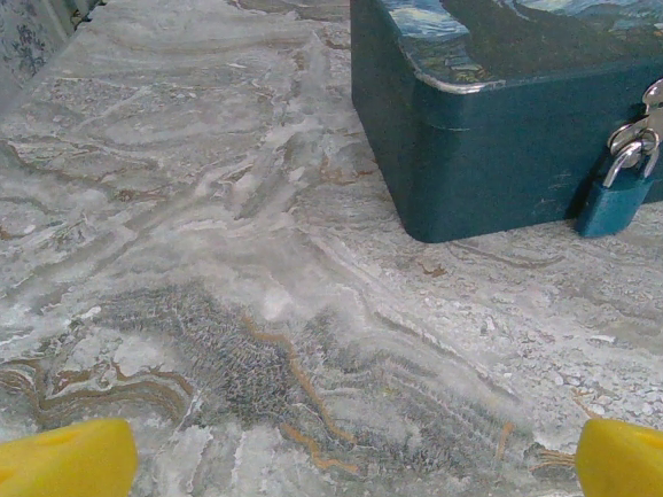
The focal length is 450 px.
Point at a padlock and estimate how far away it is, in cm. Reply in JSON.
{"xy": [613, 203], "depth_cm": 18.0}
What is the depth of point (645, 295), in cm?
17.7
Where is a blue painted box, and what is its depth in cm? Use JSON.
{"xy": [491, 102], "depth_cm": 13.9}
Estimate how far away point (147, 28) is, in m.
0.320
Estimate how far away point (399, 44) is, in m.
0.150
